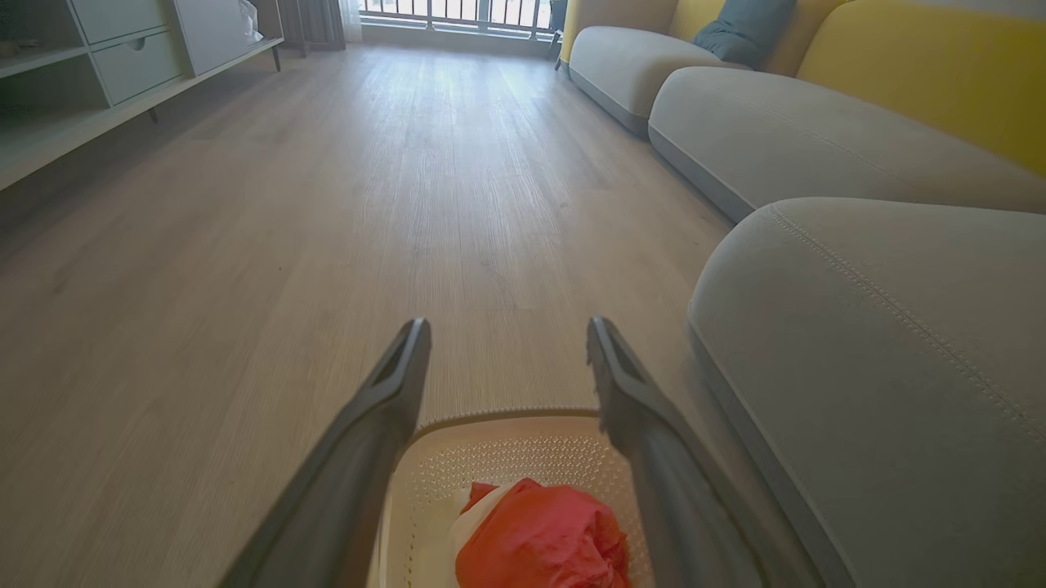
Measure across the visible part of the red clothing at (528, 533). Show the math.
Actual size: about 16.1 cm
Edges: (475, 533), (623, 533)
Apparent size = 623 - 475 = 148 px
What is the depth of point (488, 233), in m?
1.060
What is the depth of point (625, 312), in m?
0.872
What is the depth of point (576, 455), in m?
0.510
